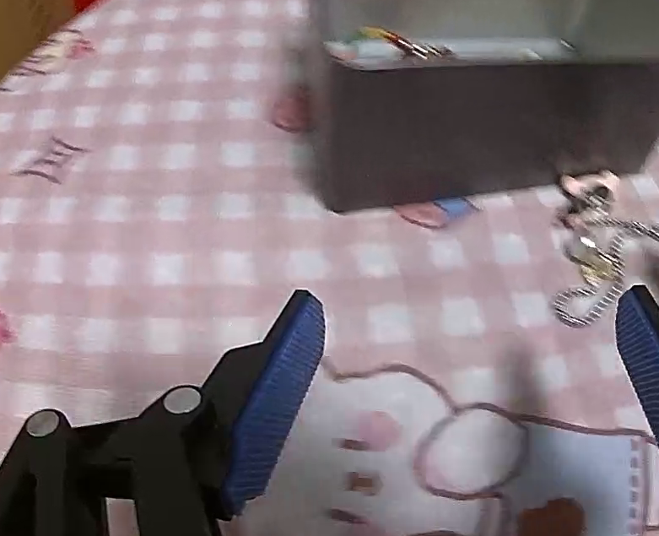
- the pink checked bedspread seen at column 129, row 232 vs the grey open box seen at column 492, row 63 nearer: the grey open box
- the spot at pixel column 534, row 456 depth (from camera): 14.2 centimetres
- the spot at pixel column 585, row 180 depth value: 18.7 centimetres
- the spot at pixel column 406, row 440 distance from viewpoint: 14.6 centimetres
